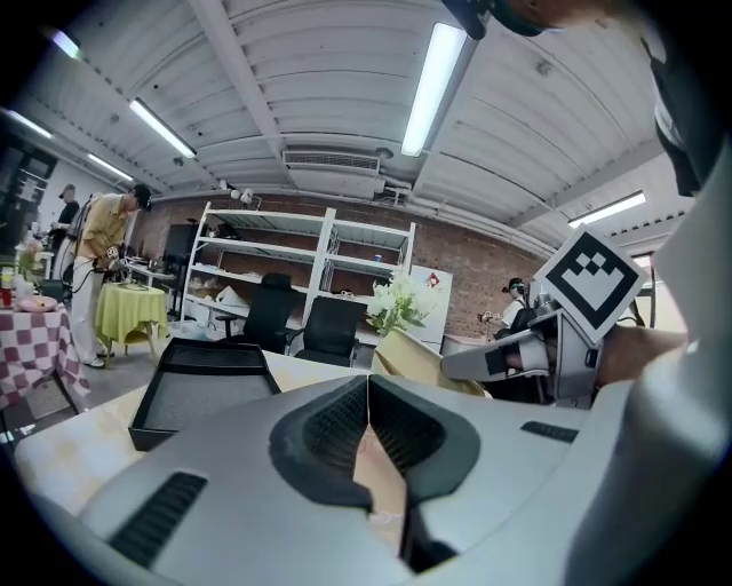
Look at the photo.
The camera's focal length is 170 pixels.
front-most of the container @ 410,358, the spot at 508,298	The container @ 410,358.
the spot at 271,345 distance to camera	1.41 m.
the spot at 455,226 depth from viewpoint	2.56 m.
lens-to-spot at 292,226 distance	2.20 m.
nearest to cam (the spot at 334,284|the spot at 244,313)	The spot at 244,313.
the spot at 435,144 distance to camera	1.36 m.
